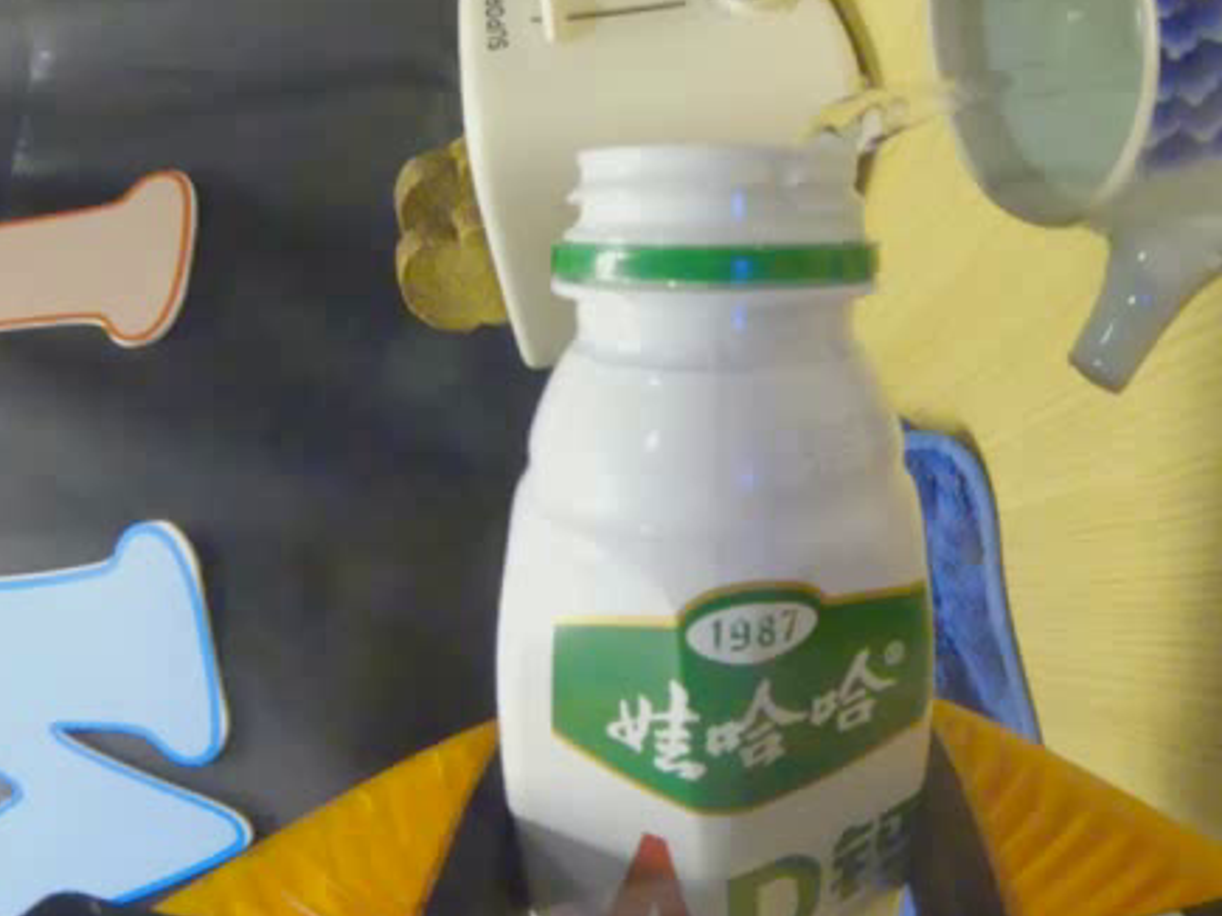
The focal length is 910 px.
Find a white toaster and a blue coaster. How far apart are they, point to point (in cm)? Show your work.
White toaster: at (644, 66), depth ≈ 34.7 cm
Blue coaster: at (962, 571), depth ≈ 33.2 cm
Gap in the image plane ≈ 25.7 cm
Depth gap = 34.7 - 33.2 = 1.5 cm
Total distance = √(gap in the image plane² + depth gap²) = √(25.7² + 1.5²) = 25.7 cm
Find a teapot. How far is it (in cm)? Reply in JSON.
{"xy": [1206, 37], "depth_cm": 9.4}
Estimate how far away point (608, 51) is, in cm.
34.7
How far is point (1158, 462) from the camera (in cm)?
22.3
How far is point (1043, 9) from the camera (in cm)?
13.7
